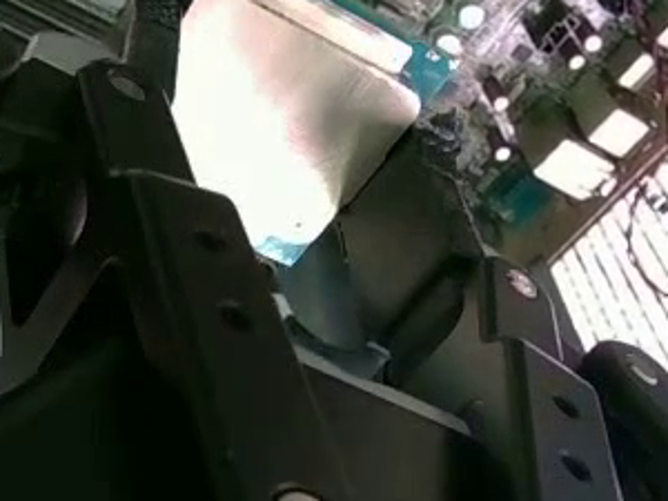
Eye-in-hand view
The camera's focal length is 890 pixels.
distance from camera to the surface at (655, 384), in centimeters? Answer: Roughly 12 cm.
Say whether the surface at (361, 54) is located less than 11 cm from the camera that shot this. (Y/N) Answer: N
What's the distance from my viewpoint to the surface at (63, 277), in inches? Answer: The surface at (63, 277) sits about 4 in away.
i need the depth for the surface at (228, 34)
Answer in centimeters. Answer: Somewhere near 14 cm.
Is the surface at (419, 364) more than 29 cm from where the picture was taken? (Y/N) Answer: N
